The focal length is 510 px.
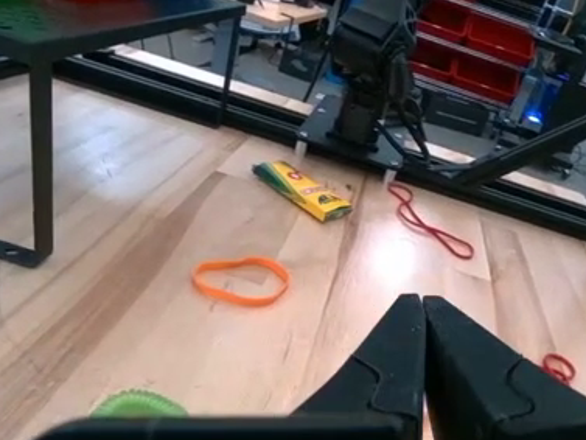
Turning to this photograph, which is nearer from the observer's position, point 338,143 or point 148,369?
point 148,369

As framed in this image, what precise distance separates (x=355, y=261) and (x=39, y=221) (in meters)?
0.220

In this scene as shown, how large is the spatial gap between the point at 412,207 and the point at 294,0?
1.830 meters

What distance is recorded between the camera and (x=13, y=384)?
25.9 cm

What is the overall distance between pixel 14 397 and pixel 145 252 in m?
0.134

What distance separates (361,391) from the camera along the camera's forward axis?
0.064 m

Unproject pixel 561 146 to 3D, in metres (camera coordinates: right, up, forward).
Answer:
(0.302, 0.083, 0.527)

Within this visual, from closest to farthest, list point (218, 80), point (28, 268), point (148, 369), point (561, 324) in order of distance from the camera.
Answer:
point (148, 369) < point (28, 268) < point (561, 324) < point (218, 80)

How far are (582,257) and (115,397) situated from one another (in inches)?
19.20

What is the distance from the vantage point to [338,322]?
34.3cm

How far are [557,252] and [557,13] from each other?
3757 millimetres

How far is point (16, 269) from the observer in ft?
1.083

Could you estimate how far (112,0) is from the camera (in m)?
0.386

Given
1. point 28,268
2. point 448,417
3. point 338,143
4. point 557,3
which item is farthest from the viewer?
point 557,3

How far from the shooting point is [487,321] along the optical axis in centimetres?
37.9

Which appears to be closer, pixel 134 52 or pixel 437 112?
pixel 134 52

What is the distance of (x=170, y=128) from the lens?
22.48 inches

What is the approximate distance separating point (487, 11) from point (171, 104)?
379.3cm

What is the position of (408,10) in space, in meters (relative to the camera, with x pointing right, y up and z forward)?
(0.122, 0.221, 0.522)

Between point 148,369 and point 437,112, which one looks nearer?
point 148,369

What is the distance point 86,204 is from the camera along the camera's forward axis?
16.00 inches

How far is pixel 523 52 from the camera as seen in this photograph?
3.687 metres

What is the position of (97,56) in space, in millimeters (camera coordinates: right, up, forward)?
(-230, 196, 655)
